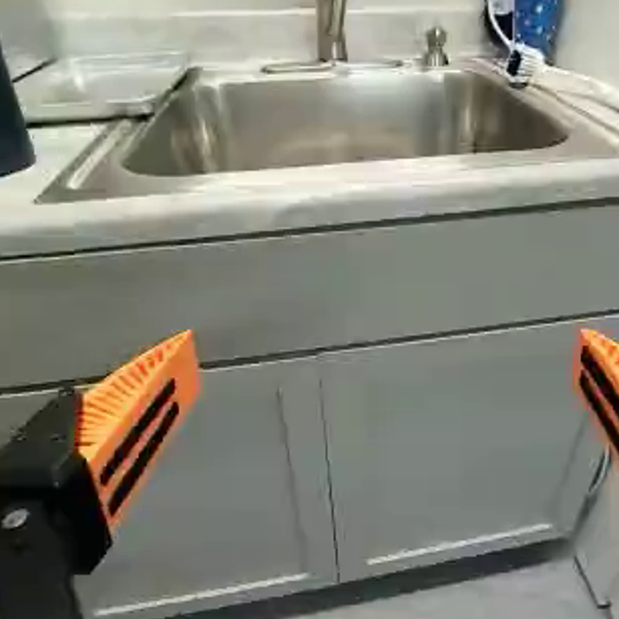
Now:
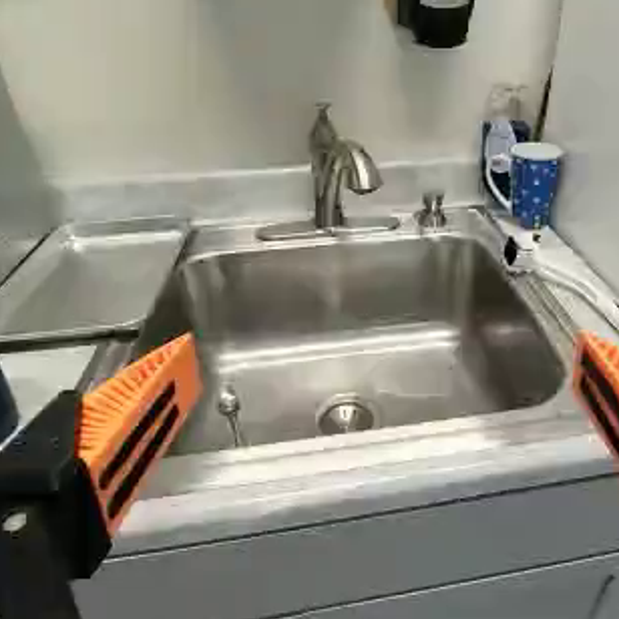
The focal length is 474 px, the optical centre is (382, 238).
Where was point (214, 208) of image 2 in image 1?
[217, 48]
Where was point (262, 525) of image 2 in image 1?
[277, 223]
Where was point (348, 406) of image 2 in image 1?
hidden
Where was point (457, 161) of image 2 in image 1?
[459, 10]
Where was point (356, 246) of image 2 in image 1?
[359, 80]
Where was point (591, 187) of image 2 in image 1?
[595, 9]
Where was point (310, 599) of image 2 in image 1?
[324, 332]
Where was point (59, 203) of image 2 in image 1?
[62, 37]
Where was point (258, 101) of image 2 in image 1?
out of view
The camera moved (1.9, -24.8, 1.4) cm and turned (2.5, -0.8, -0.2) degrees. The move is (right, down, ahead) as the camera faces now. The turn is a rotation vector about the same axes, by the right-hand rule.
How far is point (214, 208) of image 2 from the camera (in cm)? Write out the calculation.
Same point in image 1: (217, 48)
Lens distortion: small
With the camera's turn undone = (217, 48) rotated by (-2.5, 0.8, 0.2) degrees = (228, 72)
Shift in y = 72 - 208 = -136 px
Pixels from centre = 72 - 238 = -166 px
Depth = (focal length * move down - pixels from centre * move ahead) / shift = (474 * (-24.8) - (-166) * 1.4) / (-136) = (-11755.2 - (-232.4)) / (-136) = -11522.8 / (-136) = 84.7 cm
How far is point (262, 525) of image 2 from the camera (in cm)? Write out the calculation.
Same point in image 1: (277, 223)
Lens distortion: small
With the camera's turn undone = (277, 223) rotated by (-2.5, 0.8, 0.2) degrees = (284, 243)
Shift in y = 243 - 525 = -282 px
Pixels from centre = 243 - 238 = 5 px
Depth = (focal length * move down - pixels from centre * move ahead) / shift = (474 * (-24.8) - 5 * 1.4) / (-282) = (-11755.2 - 7) / (-282) = -11762.2 / (-282) = 41.7 cm
